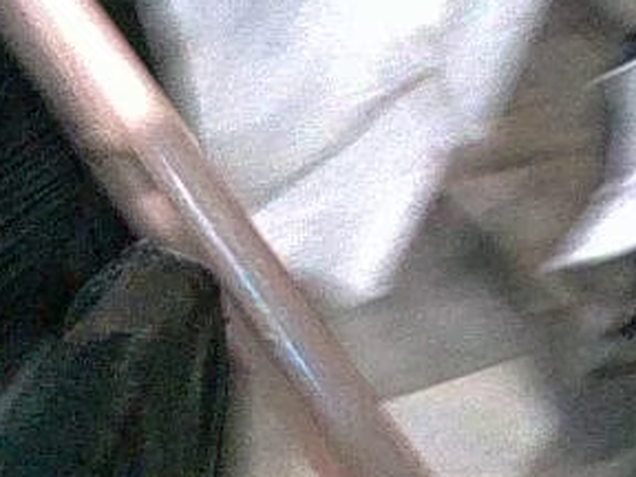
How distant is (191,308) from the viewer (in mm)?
86

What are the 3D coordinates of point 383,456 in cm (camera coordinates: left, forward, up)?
(-0.8, 11.0, -2.7)

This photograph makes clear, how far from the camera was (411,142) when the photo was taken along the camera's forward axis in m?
0.91

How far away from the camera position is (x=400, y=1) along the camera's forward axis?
2.535ft

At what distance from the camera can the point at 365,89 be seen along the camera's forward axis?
84.9 cm

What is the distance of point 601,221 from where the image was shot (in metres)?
0.60

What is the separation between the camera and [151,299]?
83mm

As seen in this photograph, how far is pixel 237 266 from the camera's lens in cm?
10.9

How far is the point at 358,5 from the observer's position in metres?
0.78

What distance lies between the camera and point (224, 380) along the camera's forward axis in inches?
3.78
